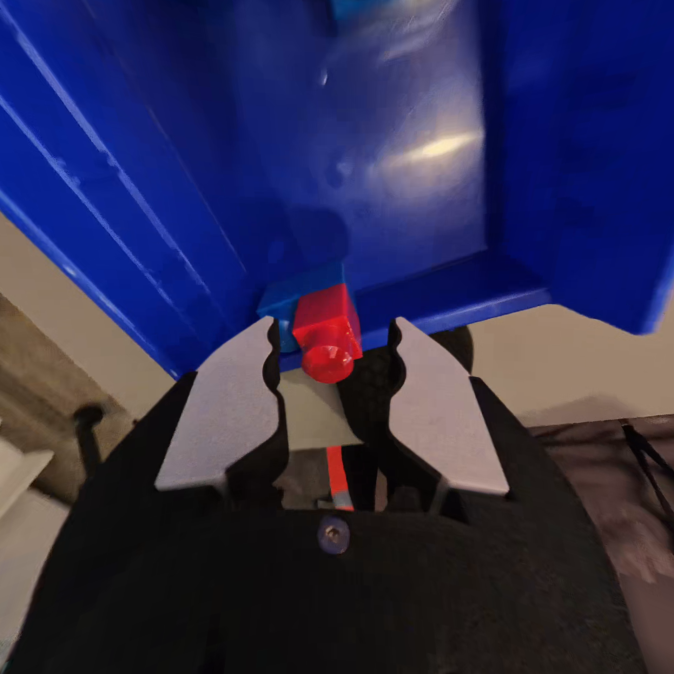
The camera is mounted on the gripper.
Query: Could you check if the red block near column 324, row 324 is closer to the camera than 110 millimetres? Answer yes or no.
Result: No
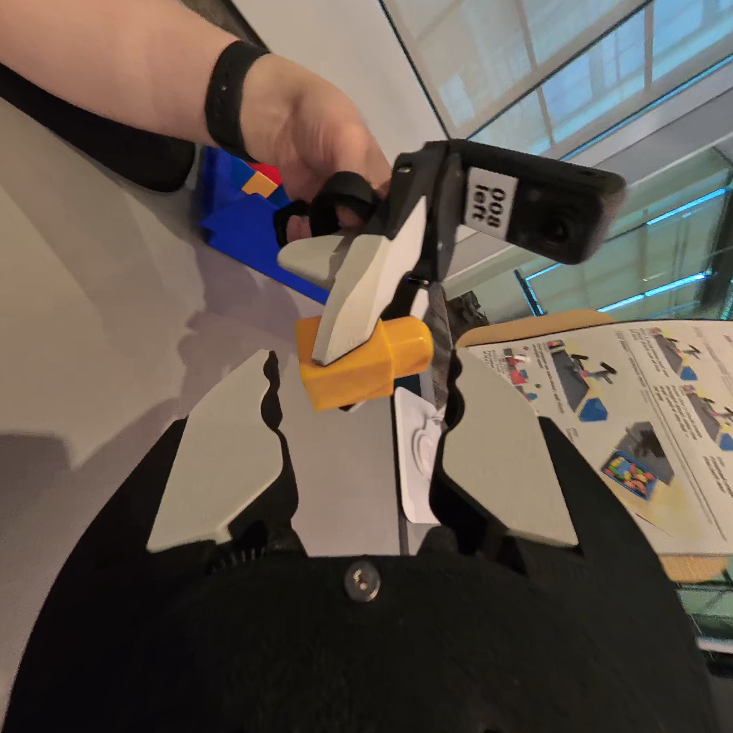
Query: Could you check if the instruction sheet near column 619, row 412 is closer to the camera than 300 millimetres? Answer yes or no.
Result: No
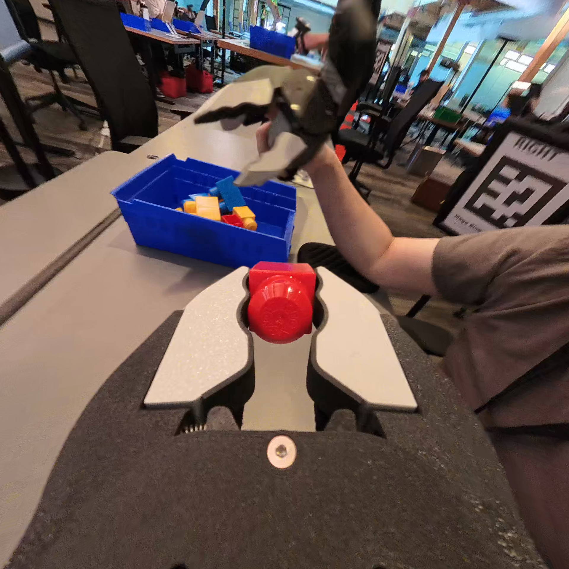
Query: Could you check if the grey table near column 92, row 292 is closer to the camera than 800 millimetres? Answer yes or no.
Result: Yes
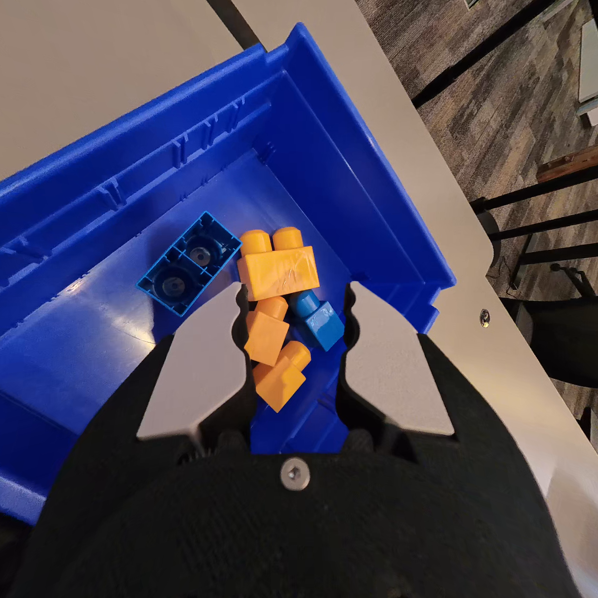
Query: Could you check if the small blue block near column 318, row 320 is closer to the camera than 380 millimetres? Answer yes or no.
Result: Yes
